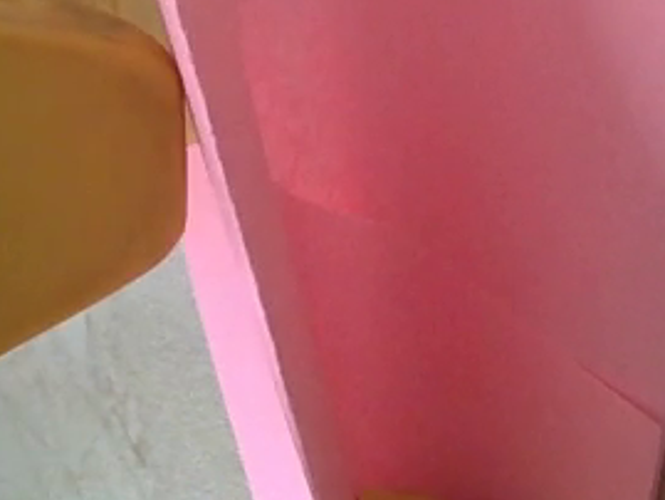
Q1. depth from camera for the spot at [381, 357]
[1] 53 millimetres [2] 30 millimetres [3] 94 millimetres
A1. 3

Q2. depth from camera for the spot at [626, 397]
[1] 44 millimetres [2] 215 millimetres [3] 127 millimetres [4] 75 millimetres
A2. 4

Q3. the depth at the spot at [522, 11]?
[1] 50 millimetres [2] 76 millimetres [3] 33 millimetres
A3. 2

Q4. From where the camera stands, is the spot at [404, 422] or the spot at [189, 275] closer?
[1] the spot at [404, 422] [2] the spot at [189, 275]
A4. 1

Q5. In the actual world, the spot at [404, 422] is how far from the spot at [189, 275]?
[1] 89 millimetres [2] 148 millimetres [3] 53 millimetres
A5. 3

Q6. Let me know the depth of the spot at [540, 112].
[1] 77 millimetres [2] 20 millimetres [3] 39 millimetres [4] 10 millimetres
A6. 1

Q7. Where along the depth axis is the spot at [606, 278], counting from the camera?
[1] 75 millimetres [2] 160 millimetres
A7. 1

